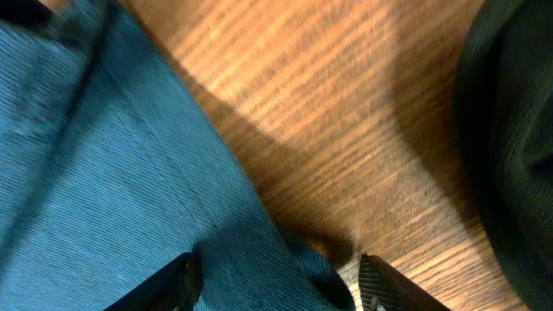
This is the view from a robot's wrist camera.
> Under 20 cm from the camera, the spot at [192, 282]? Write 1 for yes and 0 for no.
1
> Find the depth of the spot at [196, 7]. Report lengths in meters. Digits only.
0.090
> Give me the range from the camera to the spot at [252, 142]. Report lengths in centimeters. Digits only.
9.7
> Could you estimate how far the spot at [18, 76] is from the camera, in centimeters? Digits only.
7.8
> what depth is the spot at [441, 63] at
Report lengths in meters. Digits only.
0.083
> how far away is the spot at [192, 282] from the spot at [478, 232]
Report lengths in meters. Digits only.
0.091
